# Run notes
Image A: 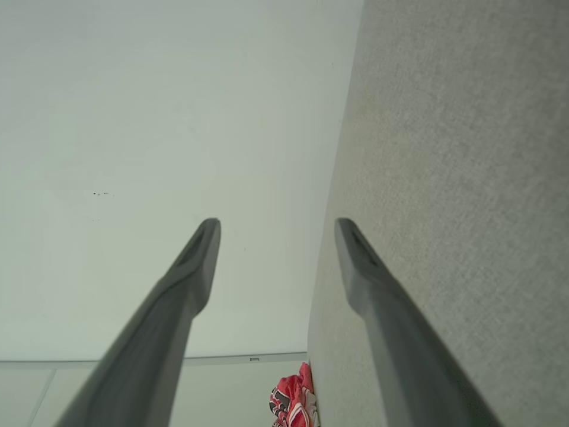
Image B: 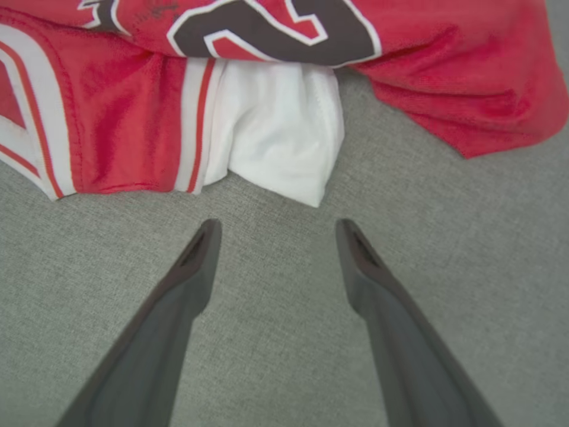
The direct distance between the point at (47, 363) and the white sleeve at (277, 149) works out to 177 millimeters.
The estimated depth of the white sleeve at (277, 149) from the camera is 139 millimeters.
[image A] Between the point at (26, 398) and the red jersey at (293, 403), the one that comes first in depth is the red jersey at (293, 403).
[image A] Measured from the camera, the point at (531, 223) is 124 millimeters away.
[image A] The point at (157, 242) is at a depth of 785 millimeters.
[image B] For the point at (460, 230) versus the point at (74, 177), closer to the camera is the point at (74, 177).
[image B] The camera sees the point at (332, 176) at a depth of 161 millimeters.
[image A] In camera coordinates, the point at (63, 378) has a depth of 962 millimeters.
